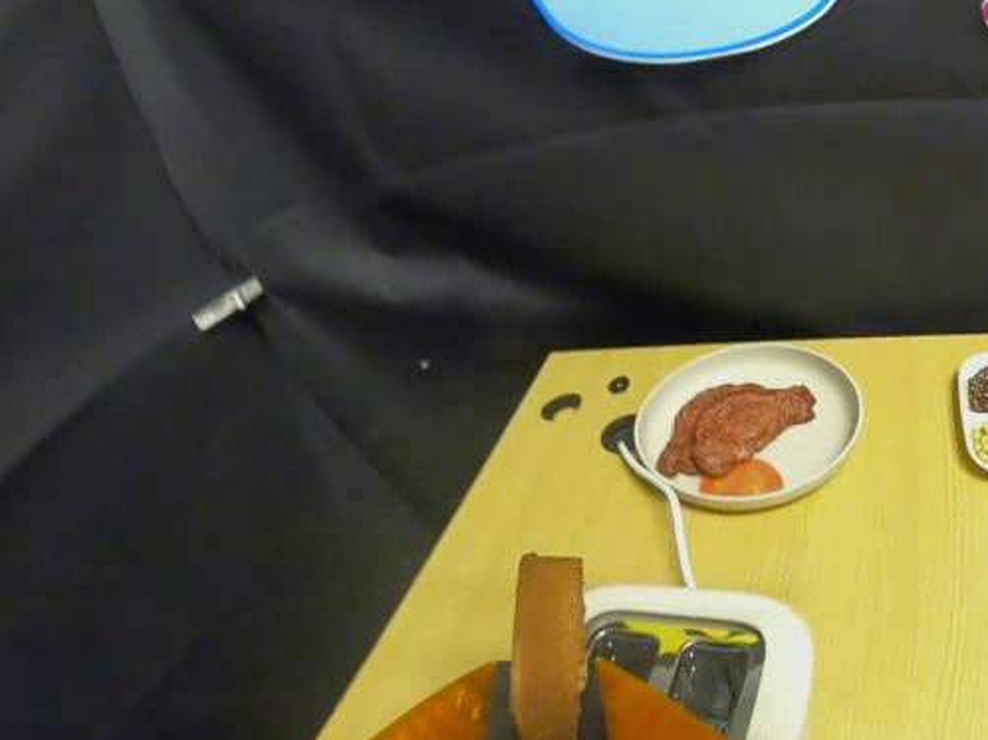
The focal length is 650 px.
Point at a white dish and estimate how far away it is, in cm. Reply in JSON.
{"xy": [806, 453], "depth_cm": 50.7}
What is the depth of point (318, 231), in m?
0.759
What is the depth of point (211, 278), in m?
0.753
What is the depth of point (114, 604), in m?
0.609
